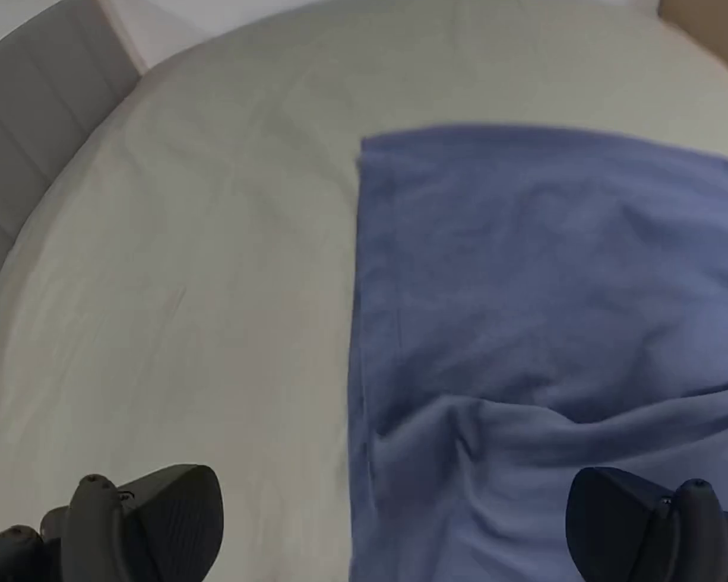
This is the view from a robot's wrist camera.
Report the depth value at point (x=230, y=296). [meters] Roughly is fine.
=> 0.20
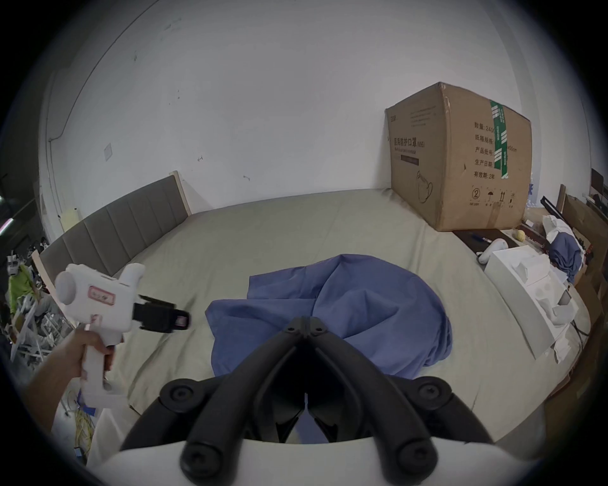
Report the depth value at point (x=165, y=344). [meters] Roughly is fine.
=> 0.28
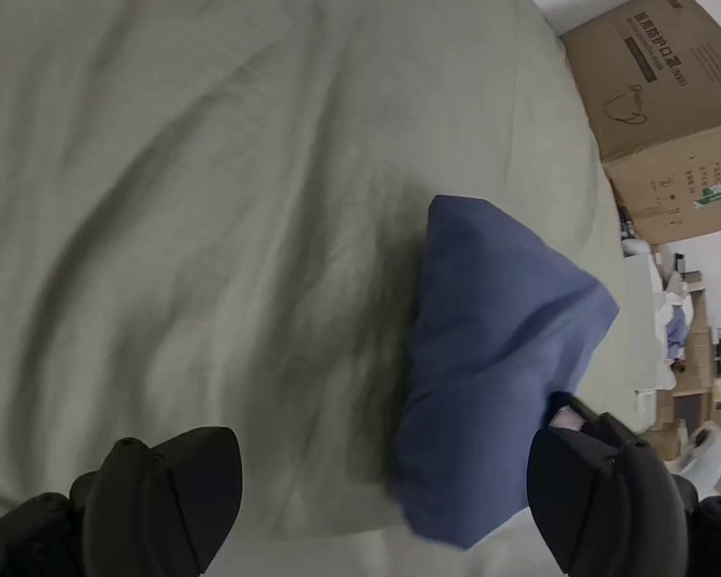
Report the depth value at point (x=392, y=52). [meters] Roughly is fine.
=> 0.22
